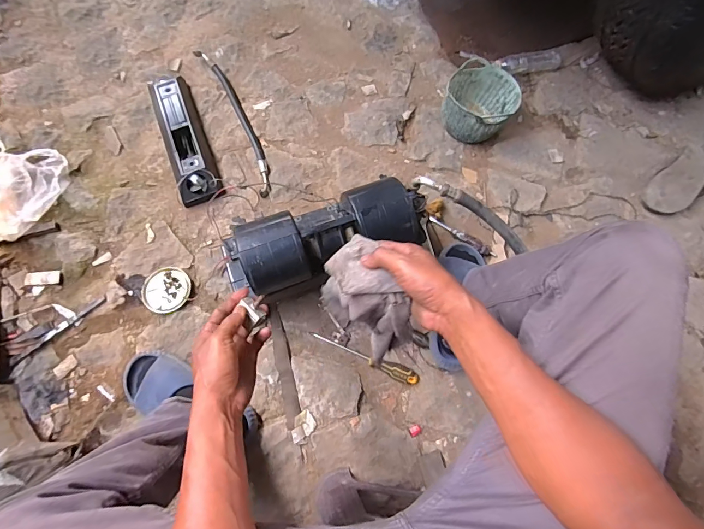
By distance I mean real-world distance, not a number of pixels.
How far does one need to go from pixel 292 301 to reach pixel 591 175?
0.841m

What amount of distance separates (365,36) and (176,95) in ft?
1.903

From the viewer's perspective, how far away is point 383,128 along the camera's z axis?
1067 millimetres

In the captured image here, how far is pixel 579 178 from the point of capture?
1035 mm

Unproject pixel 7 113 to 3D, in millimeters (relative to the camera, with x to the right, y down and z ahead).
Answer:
(-942, -414, 1074)

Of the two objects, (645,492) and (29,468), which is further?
(29,468)

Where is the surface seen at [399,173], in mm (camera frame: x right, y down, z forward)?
(126, -242, 1041)

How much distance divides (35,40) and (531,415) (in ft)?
5.184

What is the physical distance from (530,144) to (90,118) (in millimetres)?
1215

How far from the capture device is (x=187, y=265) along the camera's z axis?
37.07 inches

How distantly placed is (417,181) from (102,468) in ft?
2.006

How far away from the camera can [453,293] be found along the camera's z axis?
421 millimetres

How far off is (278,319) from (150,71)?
32.44 inches

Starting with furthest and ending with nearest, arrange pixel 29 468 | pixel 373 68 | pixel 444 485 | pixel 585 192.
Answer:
pixel 373 68 → pixel 585 192 → pixel 29 468 → pixel 444 485

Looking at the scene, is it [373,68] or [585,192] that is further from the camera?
[373,68]

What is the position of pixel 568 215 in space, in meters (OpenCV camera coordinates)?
(0.550, -0.126, 1.002)

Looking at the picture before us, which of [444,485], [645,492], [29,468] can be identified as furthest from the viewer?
[29,468]

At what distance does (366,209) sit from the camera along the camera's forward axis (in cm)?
68.7

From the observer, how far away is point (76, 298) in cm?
92.2

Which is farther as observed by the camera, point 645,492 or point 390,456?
point 390,456

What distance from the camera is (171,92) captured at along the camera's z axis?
102.5 cm

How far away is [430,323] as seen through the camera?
448 millimetres

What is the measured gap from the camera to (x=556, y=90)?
1107 mm
